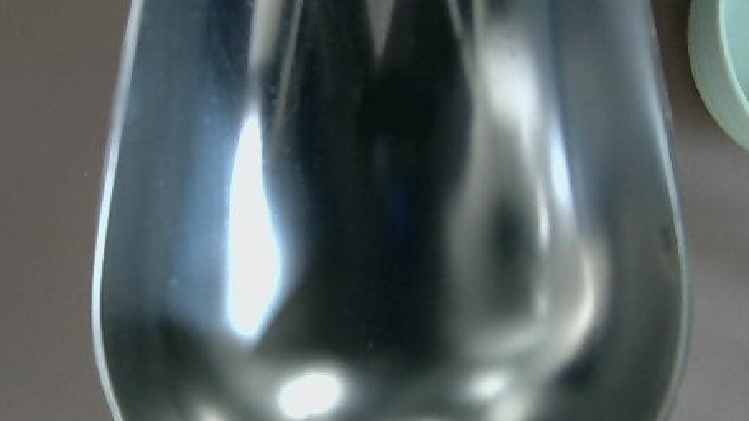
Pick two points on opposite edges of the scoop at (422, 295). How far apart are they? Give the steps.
Physical size: about 11.6 cm
Opposite edges: (94, 295), (683, 295)
Size in the image = 683 - 94 = 589 px
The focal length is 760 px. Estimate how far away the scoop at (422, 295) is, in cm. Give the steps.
Depth = focal length * physical size / size in the image = 760 * 11.6 / 589 = 15.0 cm
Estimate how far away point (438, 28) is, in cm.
16.5
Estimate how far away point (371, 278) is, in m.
0.160
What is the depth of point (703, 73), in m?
0.336
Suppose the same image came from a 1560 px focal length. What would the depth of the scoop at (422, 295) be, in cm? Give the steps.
Depth = focal length * physical size / size in the image = 1560 * 11.6 / 589 = 30.7 cm
